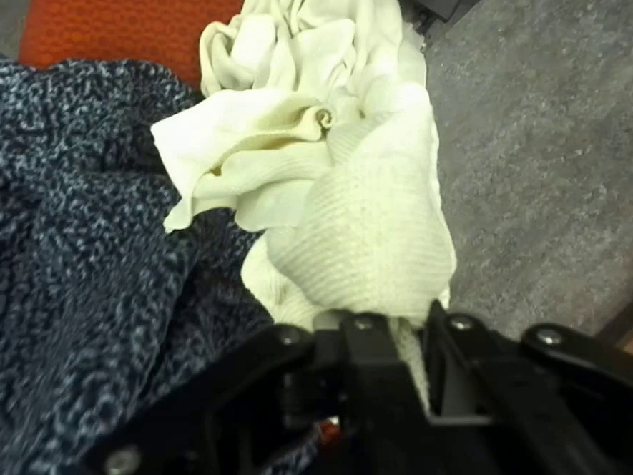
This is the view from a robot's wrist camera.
[request] Pick the nearer of the point at (x=602, y=43) and the point at (x=285, y=21).
[reply] the point at (x=285, y=21)
[request] Of the point at (x=495, y=147) and the point at (x=331, y=252), which lies nearer to the camera?
[reply] the point at (x=331, y=252)
[request] What's the distance from my viewpoint to the point at (x=479, y=13)? Round it.
[reply] 112 cm
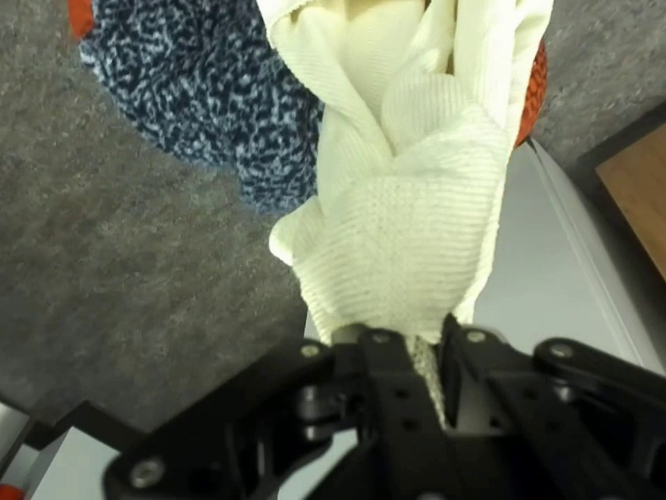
[request] Pick the nearer of the point at (x=141, y=361) and the point at (x=534, y=204).
[reply] the point at (x=534, y=204)
[request] Of the point at (x=5, y=271) and the point at (x=603, y=267), which lies nearer to the camera?
[reply] the point at (x=603, y=267)
[request] What's the distance from my viewpoint to the point at (x=43, y=87)? Round it.
[reply] 152 cm
